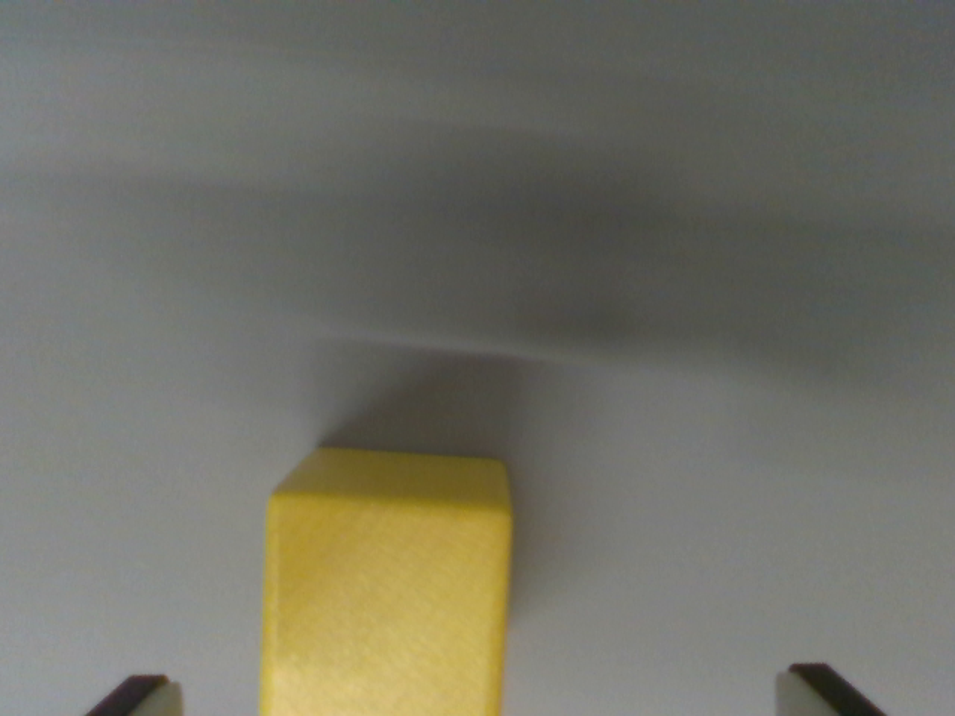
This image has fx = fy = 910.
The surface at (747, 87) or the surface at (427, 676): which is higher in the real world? surface at (427, 676)
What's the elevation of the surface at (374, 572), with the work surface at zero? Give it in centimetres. 4.5
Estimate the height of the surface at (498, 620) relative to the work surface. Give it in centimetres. 4.4
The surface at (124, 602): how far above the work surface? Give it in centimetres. 0.0
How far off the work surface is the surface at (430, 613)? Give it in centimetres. 4.5
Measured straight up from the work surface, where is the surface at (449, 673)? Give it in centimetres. 4.5
